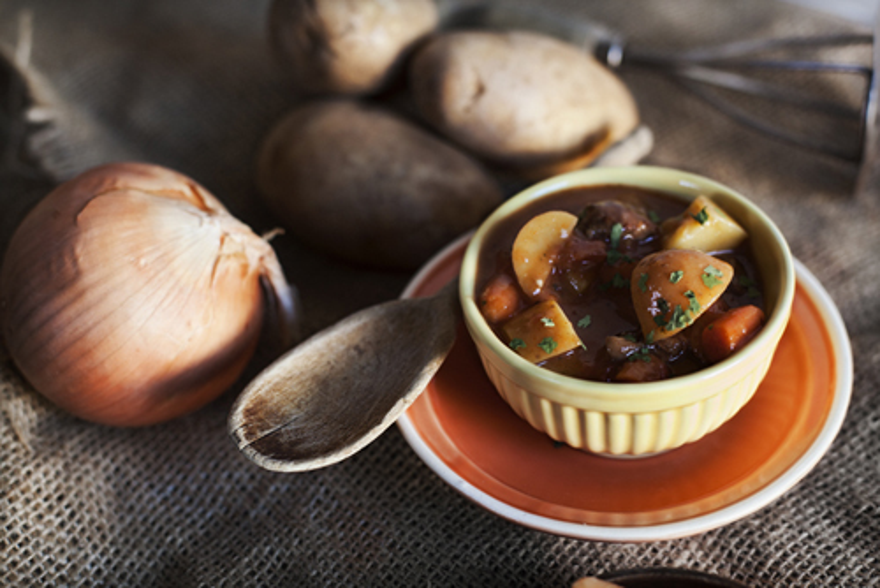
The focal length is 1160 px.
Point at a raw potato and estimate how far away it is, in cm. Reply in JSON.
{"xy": [370, 183], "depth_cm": 51.3}
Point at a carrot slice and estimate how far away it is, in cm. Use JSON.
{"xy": [731, 331], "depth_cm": 37.0}
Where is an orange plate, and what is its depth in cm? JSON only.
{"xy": [645, 483], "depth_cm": 39.8}
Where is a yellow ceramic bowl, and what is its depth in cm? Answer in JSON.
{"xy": [636, 402], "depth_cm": 36.9}
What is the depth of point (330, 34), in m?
0.520
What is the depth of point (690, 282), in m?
0.373
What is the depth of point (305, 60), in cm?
53.5
